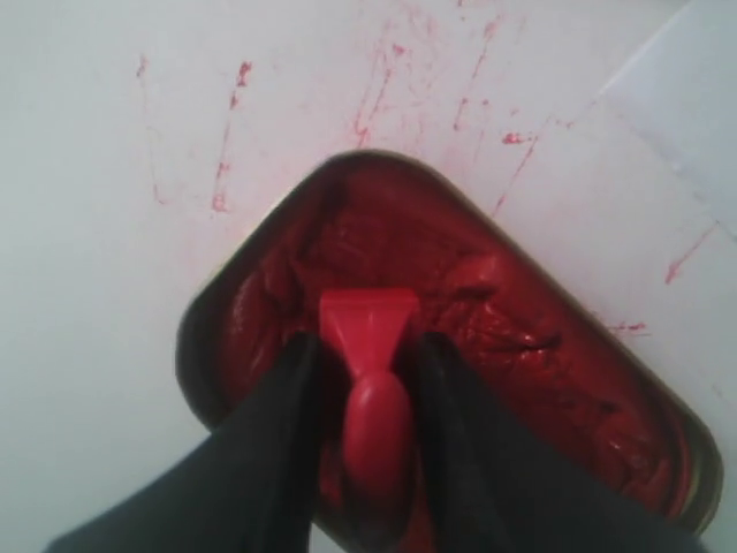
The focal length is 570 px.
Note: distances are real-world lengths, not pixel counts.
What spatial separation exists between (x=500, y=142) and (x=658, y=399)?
77mm

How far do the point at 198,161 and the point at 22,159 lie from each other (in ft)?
0.151

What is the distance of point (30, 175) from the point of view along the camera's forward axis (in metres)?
0.152

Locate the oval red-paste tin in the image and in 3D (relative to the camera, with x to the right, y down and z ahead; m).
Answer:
[188,345], at (-0.044, 0.023, 0.140)

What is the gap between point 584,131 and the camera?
0.151m

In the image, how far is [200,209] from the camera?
153mm

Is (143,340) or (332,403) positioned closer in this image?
(332,403)

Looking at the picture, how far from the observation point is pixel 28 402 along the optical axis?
15.7 centimetres

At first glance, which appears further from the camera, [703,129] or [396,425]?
[703,129]

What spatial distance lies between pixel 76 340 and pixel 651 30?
0.173 metres

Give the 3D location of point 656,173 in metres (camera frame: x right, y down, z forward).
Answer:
(0.077, -0.021, 0.153)

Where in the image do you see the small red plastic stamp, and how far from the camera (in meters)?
(371, 385), 0.096 meters

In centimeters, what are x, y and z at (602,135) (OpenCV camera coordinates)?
(6.3, -3.1, 15.2)

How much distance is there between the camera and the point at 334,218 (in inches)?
5.70

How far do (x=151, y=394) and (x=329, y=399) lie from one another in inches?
2.71

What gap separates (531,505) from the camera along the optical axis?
6.4 centimetres

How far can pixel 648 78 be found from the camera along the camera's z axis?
15.0cm

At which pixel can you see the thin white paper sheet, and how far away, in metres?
(691, 103), 0.151 metres

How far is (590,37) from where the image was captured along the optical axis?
0.149 meters
